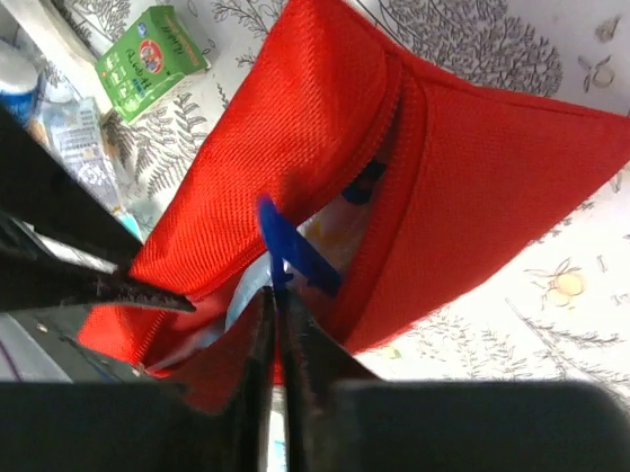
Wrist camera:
**Question:** I'd like the distance from the camera to the spot at (157, 37). Use centimeters.
**Answer:** The scene depth at the spot at (157, 37) is 22 cm.

**Question:** What distance separates the spot at (553, 376) from the camera (centimeters)?
**Answer:** From where the picture was taken, the spot at (553, 376) is about 22 cm away.

**Question:** How much distance separates the camera from the spot at (603, 282) (centimeters)?
**Answer:** From the lens, the spot at (603, 282) is about 19 cm away.

**Question:** Give me the range from the camera to the spot at (5, 20). Use centimeters.
**Answer:** The image puts the spot at (5, 20) at a depth of 27 cm.

